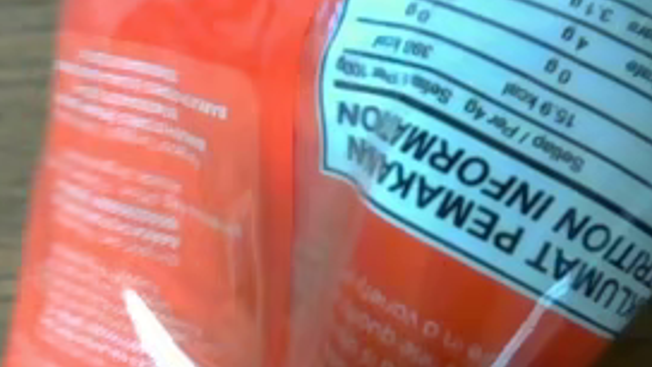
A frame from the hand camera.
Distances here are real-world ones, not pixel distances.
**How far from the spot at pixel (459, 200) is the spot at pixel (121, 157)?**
0.052m

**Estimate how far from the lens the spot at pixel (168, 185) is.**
0.095m

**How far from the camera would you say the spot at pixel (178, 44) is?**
0.096m

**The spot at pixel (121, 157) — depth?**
0.099m

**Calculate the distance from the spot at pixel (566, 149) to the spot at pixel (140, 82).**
0.057m

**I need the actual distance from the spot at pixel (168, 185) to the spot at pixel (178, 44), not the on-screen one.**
0.017m

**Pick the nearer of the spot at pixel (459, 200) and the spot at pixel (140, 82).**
the spot at pixel (459, 200)

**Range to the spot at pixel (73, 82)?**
0.105m

